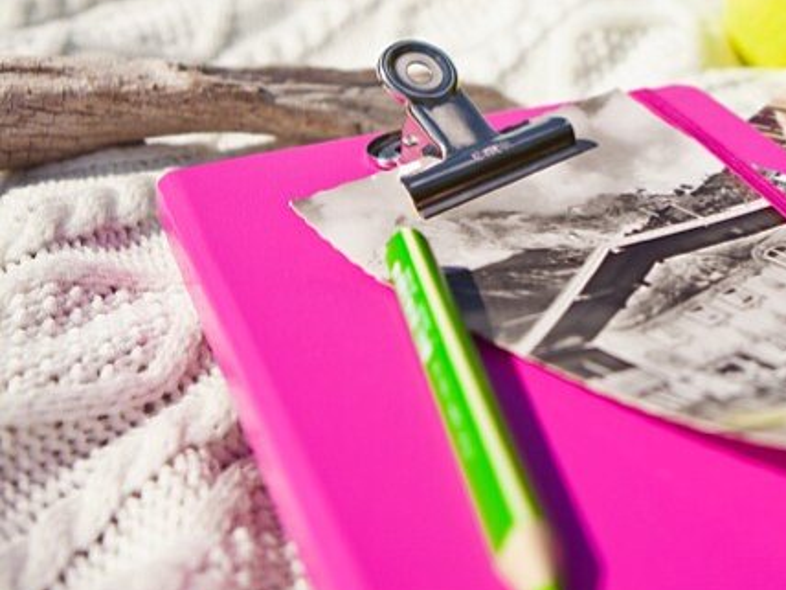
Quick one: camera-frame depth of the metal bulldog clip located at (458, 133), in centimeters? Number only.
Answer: 52.8
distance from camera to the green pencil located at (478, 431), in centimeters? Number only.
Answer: 42.1
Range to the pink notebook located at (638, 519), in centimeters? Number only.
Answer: 41.5
